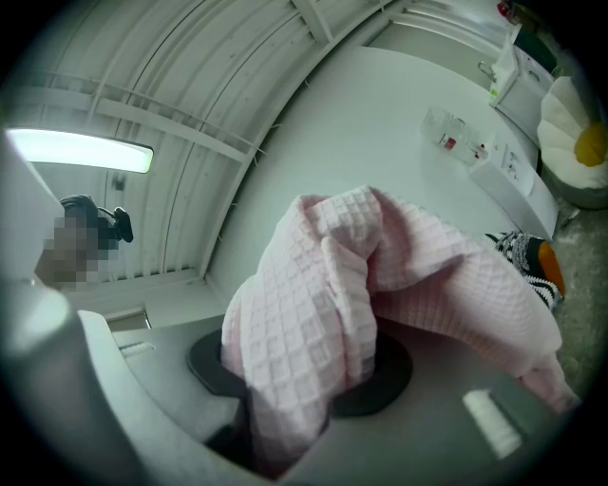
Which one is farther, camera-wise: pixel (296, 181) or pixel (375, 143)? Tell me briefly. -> Pixel (296, 181), by depth.
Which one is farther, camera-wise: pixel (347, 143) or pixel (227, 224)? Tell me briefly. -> Pixel (227, 224), by depth.
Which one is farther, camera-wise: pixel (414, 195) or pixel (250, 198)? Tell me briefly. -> Pixel (250, 198), by depth.
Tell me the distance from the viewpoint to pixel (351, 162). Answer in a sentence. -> The depth is 1.29 m.
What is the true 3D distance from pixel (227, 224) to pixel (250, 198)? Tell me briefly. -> About 0.80 m apart.
